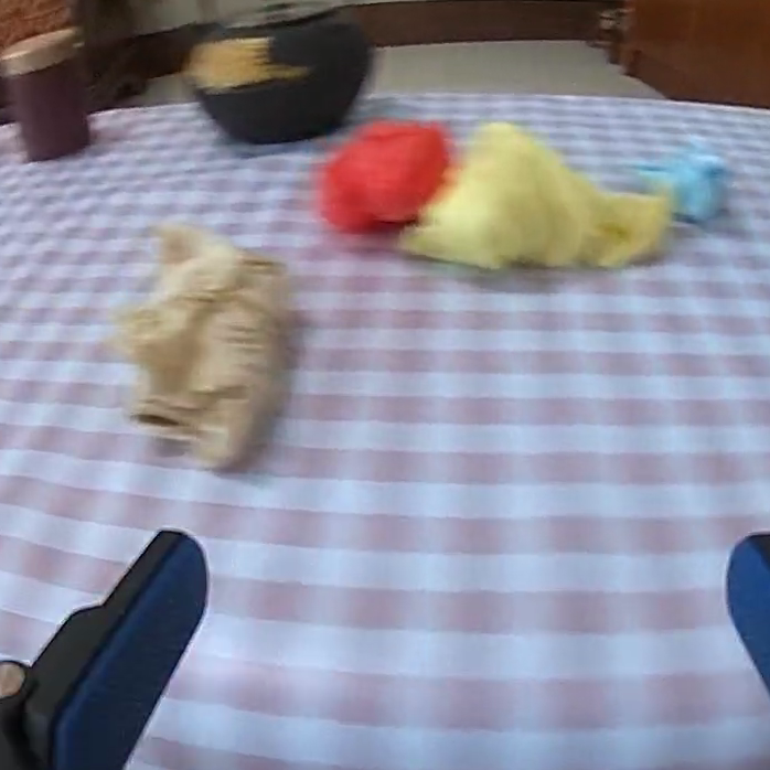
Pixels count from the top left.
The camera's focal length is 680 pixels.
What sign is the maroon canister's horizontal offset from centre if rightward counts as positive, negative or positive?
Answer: negative
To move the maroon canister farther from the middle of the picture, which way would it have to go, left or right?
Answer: left
